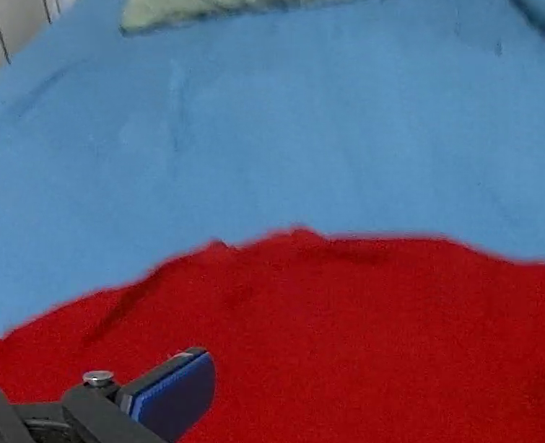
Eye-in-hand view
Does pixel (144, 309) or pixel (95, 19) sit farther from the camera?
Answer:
Pixel (95, 19)
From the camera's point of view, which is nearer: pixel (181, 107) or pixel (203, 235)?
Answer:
Pixel (203, 235)
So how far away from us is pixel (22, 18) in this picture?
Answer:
About 150.3cm
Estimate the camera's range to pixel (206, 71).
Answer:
About 87.6cm
